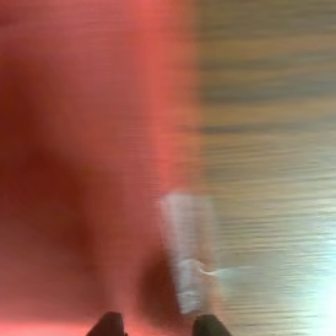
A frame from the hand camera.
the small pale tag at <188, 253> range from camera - 13.9 cm
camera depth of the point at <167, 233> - 13.8 cm
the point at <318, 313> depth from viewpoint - 14.1 cm
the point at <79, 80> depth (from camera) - 12.8 cm
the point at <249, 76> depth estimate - 12.4 cm
